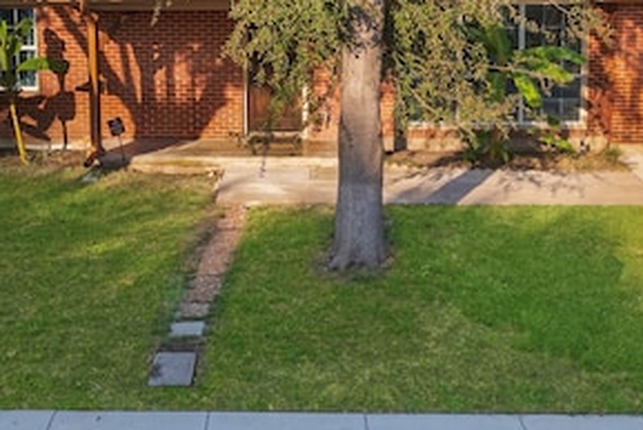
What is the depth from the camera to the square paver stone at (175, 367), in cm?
811.7
